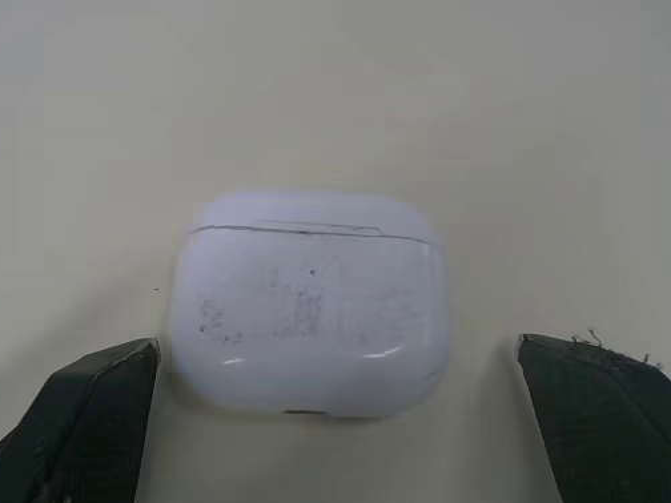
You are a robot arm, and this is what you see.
1. How wide is the case, so I know how far to open the claw?
4.9 cm
